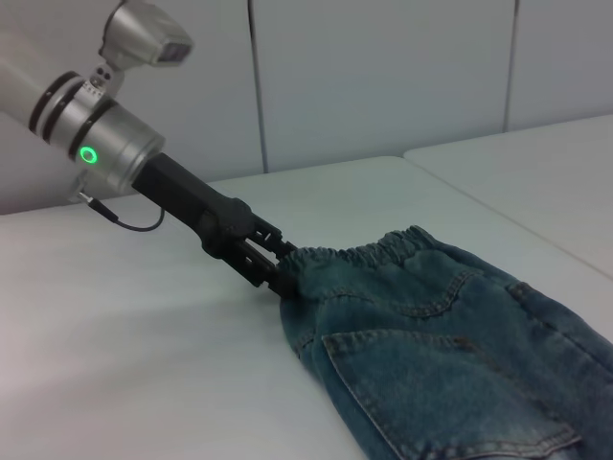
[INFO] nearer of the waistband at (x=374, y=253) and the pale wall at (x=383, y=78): waistband
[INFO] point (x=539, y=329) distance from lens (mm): 408
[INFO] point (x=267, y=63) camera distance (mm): 761
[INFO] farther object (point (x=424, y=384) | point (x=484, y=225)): point (x=484, y=225)
